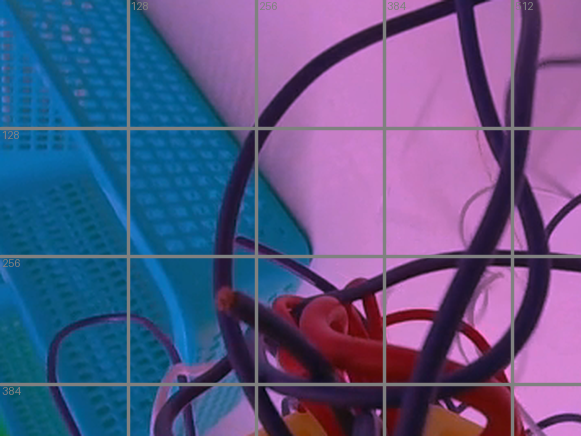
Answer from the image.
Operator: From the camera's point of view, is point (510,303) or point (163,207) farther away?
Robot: Point (163,207)
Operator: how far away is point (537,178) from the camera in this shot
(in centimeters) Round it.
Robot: 24 cm
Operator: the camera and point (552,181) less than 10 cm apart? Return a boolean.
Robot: False
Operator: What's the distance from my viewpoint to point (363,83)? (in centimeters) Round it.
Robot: 31 cm
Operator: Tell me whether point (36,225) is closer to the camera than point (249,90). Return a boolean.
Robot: False
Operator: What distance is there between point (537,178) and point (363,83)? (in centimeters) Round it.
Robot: 10 cm
